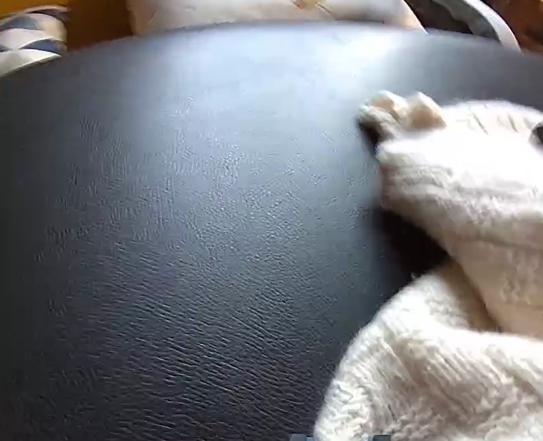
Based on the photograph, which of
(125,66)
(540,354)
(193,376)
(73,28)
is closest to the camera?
(540,354)

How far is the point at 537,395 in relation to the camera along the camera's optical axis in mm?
85

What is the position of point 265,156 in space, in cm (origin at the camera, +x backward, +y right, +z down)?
(-19.1, -0.3, -3.0)

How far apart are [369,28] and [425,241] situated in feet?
0.769

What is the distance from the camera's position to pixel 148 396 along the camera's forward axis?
4.58 inches

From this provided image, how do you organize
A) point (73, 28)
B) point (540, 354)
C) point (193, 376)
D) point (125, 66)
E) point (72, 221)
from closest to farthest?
point (540, 354) → point (193, 376) → point (72, 221) → point (125, 66) → point (73, 28)

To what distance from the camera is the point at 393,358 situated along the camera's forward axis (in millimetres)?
116

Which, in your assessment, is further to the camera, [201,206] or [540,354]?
[201,206]

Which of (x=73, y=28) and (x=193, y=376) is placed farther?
(x=73, y=28)

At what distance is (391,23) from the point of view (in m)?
0.638

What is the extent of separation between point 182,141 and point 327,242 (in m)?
0.085

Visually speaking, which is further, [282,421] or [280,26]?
[280,26]

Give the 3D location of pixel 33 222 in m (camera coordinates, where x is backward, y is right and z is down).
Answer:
(-0.156, -0.101, -0.006)

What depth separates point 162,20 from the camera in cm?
51.8

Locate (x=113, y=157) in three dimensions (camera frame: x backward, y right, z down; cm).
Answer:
(-18.3, -7.3, -3.3)

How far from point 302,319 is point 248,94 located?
0.445ft

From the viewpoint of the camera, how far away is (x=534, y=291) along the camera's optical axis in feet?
0.390

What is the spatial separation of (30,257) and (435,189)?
0.159 m

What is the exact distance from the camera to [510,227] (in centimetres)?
12.7

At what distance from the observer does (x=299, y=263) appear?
0.155m

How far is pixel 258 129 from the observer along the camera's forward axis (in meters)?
0.204

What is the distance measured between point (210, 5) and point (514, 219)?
21.23 inches

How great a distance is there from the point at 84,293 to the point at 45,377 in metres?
0.033
